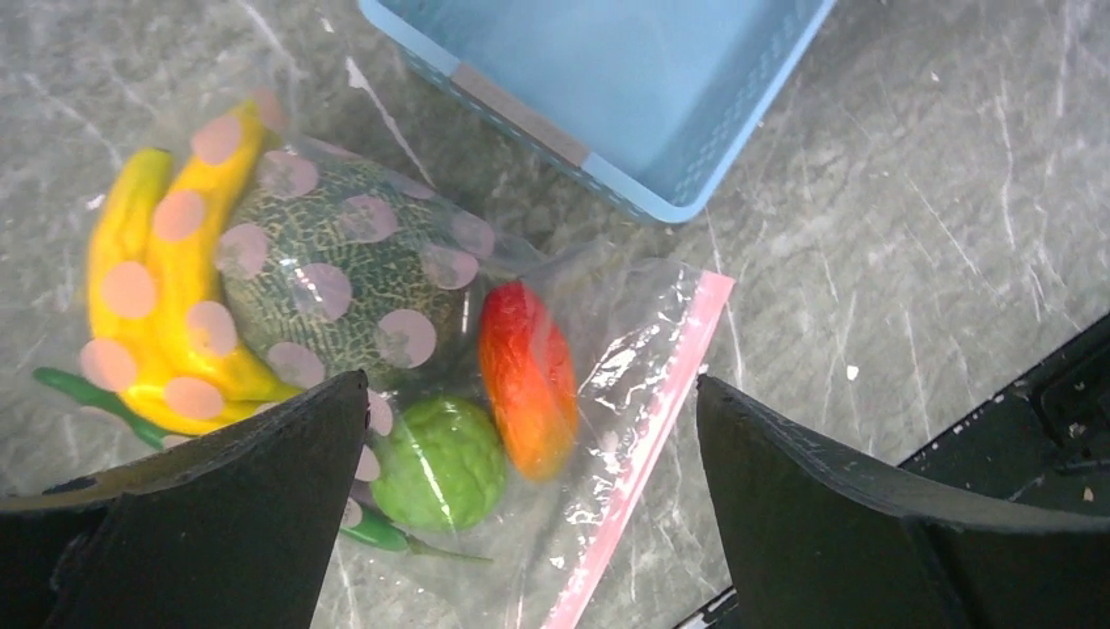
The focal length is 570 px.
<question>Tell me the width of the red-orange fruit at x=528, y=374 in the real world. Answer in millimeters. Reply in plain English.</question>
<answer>To fit around the red-orange fruit at x=528, y=374, the fingers should spread 49mm.</answer>
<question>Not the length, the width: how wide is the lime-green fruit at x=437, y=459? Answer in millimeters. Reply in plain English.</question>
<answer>To fit around the lime-green fruit at x=437, y=459, the fingers should spread 69mm.</answer>
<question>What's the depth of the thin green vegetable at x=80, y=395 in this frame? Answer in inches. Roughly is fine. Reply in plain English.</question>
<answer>Measured from the camera, the thin green vegetable at x=80, y=395 is 11in away.</answer>
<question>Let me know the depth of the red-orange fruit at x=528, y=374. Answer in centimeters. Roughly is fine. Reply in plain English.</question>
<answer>In this image, the depth of the red-orange fruit at x=528, y=374 is roughly 30cm.</answer>
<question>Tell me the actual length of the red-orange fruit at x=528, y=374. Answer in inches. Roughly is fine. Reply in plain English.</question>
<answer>Physically, the red-orange fruit at x=528, y=374 is about 4in in length.</answer>
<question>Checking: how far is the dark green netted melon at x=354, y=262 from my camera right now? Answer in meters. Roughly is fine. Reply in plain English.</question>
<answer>The distance from the camera to the dark green netted melon at x=354, y=262 is 0.25m.</answer>
